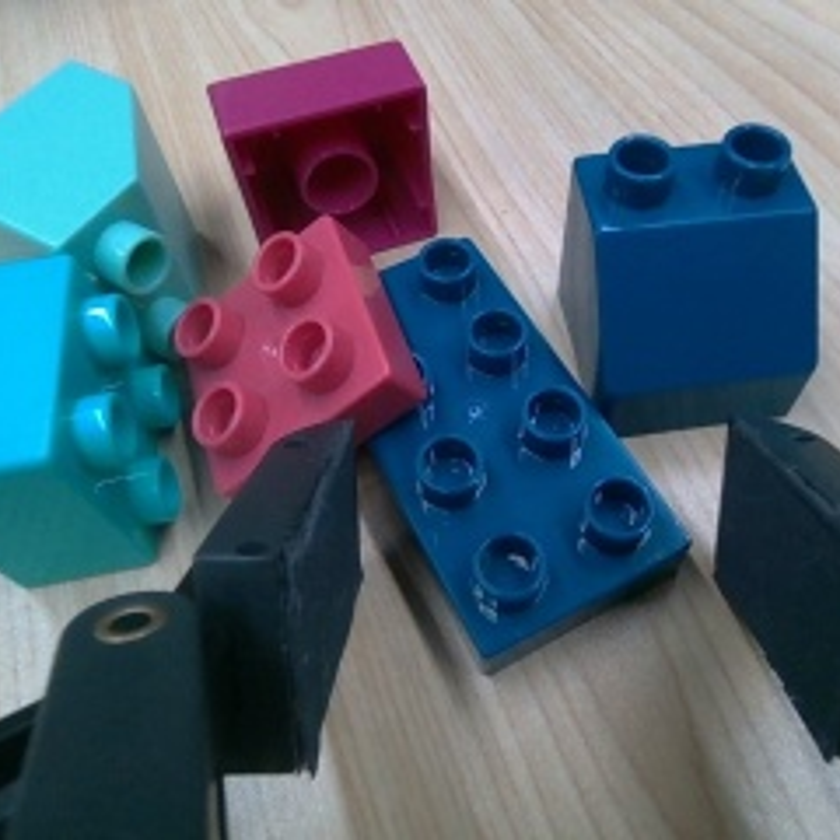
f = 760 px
Query: Along the horizontal axis of the image, is the flat dark blue brick at 509,449 left or right of the overturned magenta brick at 334,141?
Result: right
Query: If the robot picked up the red brick at 278,358, would it need to carry it left or right to reach the taller dark blue brick at 691,278?
Result: right
Query: Is the 39 mm finger gap too small to fit the flat dark blue brick at 509,449? (yes/no)
Result: no
Query: Up or down in the image: which way must the overturned magenta brick at 334,141 move to reach the flat dark blue brick at 509,449?
Result: down
Query: in the photo, does the flat dark blue brick at 509,449 have to go down or up to get to the taller dark blue brick at 691,278?
Result: up
